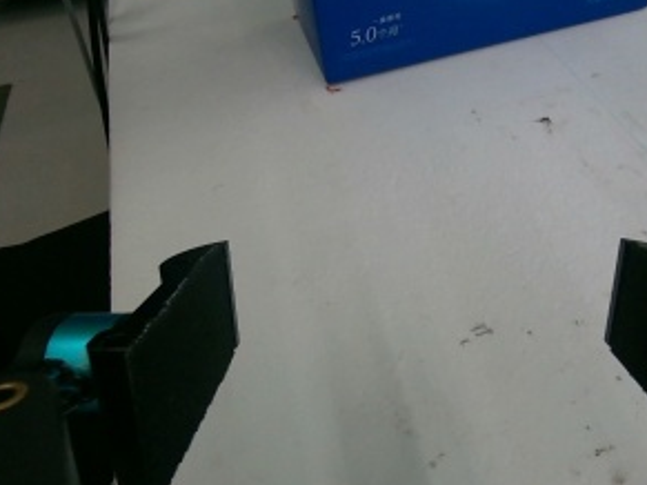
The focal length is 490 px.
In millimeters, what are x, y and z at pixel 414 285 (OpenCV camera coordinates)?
(44, 21, 230)

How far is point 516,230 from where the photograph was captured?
0.784 ft

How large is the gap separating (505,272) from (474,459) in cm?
8.7

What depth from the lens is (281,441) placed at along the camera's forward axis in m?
0.199

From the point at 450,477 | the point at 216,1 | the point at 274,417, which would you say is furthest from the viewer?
the point at 216,1

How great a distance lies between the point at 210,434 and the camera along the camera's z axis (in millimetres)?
205

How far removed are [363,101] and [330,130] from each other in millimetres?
33

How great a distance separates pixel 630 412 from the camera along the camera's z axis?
7.20 inches

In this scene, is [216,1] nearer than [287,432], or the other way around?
[287,432]

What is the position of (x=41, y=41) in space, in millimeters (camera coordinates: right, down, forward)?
(-946, -680, 1711)

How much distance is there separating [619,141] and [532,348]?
14.3 centimetres

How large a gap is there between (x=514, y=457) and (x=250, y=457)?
0.105m

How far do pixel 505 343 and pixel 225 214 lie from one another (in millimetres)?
160

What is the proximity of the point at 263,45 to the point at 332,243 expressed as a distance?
0.188m

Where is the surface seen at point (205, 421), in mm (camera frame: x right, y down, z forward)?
(-49, 75, 209)

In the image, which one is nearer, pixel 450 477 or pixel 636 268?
pixel 636 268

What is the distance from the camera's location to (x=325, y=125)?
0.988 feet

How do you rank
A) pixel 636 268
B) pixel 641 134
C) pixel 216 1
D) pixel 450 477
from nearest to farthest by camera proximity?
pixel 636 268 → pixel 450 477 → pixel 641 134 → pixel 216 1

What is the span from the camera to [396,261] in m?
0.239

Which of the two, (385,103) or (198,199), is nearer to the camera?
(198,199)

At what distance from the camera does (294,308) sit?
0.764 feet

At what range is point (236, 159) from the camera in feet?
0.970

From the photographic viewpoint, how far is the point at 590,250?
22.6 cm
